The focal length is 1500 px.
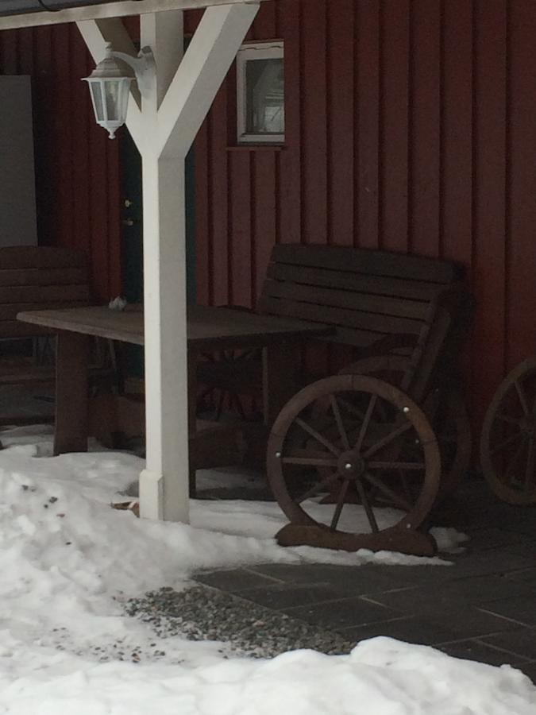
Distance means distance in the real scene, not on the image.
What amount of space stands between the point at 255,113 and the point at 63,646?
5178 millimetres

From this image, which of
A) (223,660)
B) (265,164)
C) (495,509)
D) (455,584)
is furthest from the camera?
(265,164)

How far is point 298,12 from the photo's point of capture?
9164 mm

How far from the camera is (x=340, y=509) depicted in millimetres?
6590

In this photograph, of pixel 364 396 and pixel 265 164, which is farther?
pixel 265 164

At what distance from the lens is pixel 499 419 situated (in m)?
7.85

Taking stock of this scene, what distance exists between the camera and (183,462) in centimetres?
692

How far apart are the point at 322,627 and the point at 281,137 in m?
4.58

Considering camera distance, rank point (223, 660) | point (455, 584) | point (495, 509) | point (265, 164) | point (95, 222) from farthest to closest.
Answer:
point (95, 222)
point (265, 164)
point (495, 509)
point (455, 584)
point (223, 660)

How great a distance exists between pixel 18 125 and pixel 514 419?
532cm

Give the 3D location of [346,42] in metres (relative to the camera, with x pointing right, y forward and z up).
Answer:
(0.46, 8.79, 1.84)

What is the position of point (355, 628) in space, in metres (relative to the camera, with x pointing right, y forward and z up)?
(0.33, 5.61, -1.01)

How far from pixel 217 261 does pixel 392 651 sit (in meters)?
5.56

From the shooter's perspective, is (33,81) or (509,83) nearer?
(509,83)

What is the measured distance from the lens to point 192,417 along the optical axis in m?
7.68

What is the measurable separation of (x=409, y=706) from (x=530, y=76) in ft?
14.3

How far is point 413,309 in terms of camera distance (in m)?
7.95

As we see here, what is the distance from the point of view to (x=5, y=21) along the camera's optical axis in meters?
6.22

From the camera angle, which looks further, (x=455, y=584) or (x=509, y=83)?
(x=509, y=83)

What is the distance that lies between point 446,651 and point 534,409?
8.20ft

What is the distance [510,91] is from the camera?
7.82 m

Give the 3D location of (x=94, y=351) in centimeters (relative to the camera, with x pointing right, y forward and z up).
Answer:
(-120, 1035, 4)

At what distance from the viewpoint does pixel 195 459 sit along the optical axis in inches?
303
